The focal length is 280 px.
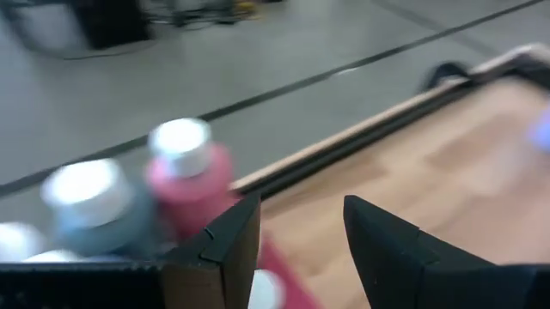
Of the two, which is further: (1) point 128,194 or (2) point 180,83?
(2) point 180,83

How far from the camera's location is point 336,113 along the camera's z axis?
174.5 centimetres

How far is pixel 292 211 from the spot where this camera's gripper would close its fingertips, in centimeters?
20.6

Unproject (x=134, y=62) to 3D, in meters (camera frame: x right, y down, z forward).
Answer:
(-1.057, -0.701, 2.042)

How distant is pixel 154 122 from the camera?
1627mm

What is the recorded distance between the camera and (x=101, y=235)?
13.8cm

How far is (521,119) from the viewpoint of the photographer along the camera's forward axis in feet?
1.431

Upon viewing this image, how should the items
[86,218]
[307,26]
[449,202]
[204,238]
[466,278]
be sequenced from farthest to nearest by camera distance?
[307,26], [449,202], [86,218], [204,238], [466,278]

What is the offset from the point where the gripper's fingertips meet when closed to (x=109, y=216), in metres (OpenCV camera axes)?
(-0.094, 0.011, 0.029)

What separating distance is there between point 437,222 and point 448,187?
0.193 feet

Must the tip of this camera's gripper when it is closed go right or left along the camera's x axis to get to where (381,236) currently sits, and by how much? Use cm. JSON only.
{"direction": "right", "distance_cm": 1.8}

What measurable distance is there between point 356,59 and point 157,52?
1.555 meters

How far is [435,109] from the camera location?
438 millimetres

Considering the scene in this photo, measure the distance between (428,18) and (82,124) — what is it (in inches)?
124.98

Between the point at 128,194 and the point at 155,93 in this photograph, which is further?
the point at 155,93

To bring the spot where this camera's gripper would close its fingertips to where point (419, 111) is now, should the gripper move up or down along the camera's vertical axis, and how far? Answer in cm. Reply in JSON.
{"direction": "up", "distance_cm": 8.9}

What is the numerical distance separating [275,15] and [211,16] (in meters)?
0.603

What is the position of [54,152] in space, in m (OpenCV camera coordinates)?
(-1.168, -0.024, 1.443)

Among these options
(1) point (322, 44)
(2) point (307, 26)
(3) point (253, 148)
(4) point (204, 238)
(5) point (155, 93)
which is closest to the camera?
(4) point (204, 238)

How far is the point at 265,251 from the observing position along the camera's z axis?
0.215 metres

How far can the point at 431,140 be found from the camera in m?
0.397

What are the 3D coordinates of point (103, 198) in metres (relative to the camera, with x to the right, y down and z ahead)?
(-0.083, 0.020, 0.131)

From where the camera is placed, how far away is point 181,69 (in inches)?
78.93

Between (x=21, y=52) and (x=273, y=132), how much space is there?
204.3cm

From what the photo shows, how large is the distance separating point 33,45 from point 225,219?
9.466ft

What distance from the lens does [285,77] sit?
1.994 m

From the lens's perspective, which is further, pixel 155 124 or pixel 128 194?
pixel 155 124
